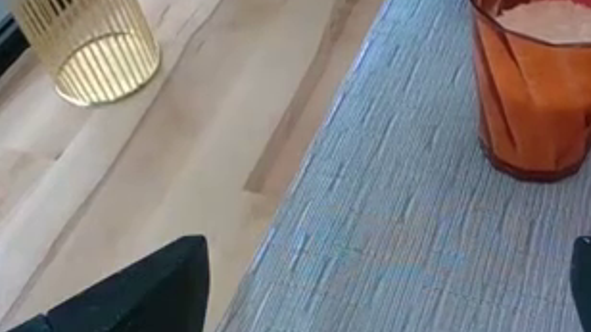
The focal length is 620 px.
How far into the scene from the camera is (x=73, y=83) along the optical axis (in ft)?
1.431

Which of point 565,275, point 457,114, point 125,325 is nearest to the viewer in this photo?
point 125,325

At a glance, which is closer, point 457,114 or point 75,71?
point 457,114

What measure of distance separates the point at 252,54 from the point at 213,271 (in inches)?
6.97

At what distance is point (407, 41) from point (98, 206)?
0.767 ft

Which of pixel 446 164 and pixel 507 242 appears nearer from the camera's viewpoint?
pixel 507 242

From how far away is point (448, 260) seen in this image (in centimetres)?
32.3

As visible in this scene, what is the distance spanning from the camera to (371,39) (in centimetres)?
44.2

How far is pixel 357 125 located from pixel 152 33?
0.542 feet

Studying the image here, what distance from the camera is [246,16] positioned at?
484 mm

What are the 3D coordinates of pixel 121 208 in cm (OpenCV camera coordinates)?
(-10.5, 2.5, 38.6)

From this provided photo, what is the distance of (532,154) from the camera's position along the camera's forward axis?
32.2 cm

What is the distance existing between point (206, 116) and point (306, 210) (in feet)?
0.357

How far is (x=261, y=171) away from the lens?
384 mm

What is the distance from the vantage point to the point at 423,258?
327 mm

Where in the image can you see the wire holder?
[81, 10]

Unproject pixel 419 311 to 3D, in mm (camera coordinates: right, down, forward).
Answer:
(62, 73, 309)

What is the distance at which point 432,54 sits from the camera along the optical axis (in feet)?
1.385
